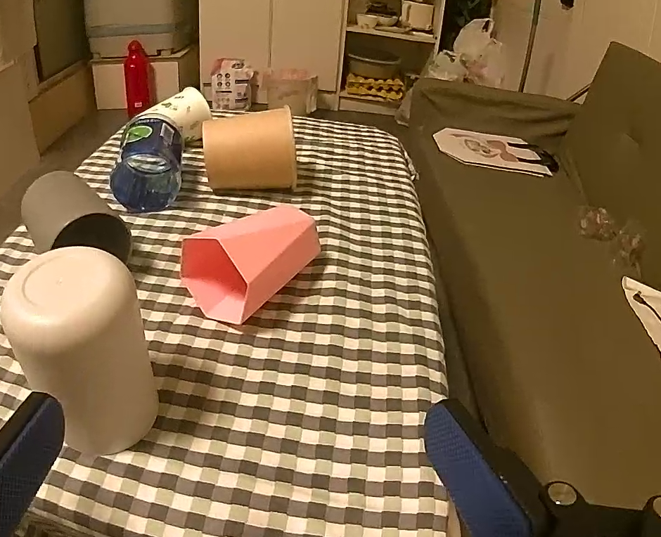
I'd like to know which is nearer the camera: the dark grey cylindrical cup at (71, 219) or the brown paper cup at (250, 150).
dark grey cylindrical cup
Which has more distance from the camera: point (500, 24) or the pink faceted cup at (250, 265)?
point (500, 24)
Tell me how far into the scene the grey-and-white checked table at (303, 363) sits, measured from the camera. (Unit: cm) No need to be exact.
28
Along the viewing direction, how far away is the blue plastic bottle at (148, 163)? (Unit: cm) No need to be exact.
36
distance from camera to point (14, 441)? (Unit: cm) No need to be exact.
7
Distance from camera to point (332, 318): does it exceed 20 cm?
Yep
